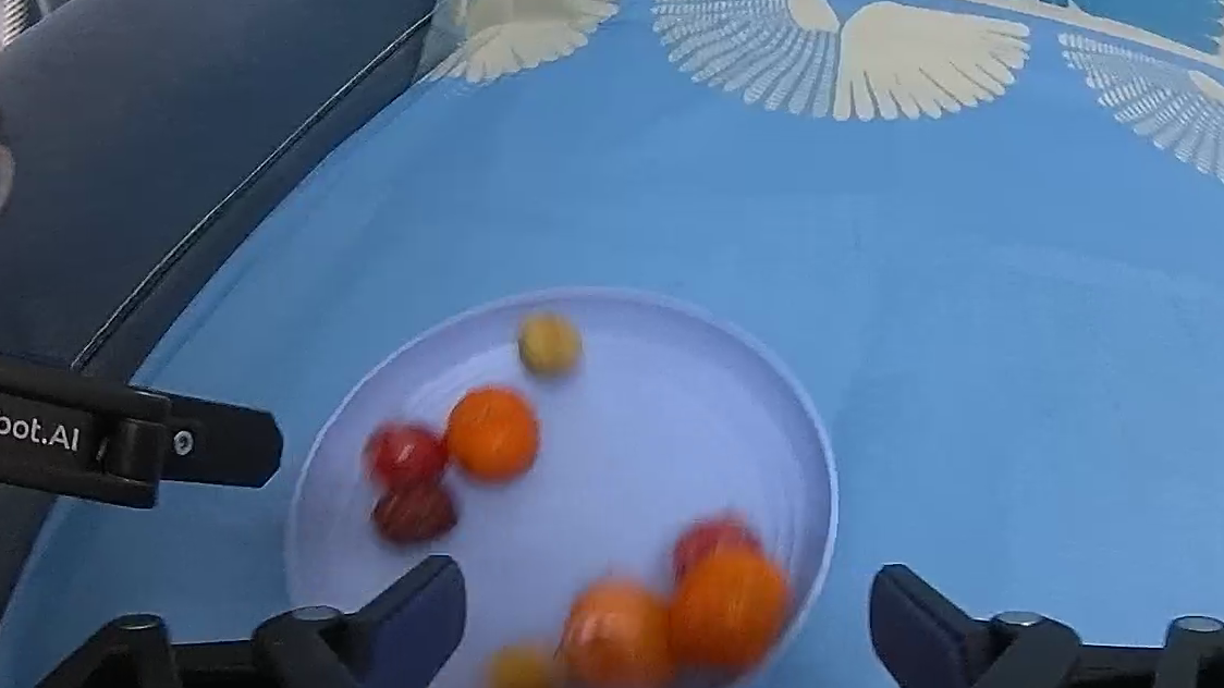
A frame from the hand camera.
Prompt: How far should the jaws open to grab the orange fruit at (490, 431)? In centimeters, please. Return JSON.
Response: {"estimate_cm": 3.6}

Prompt: What's the camera's distance to the small dark fruit at (412, 515)? In centimeters, please. Return JSON.
Response: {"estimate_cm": 28.7}

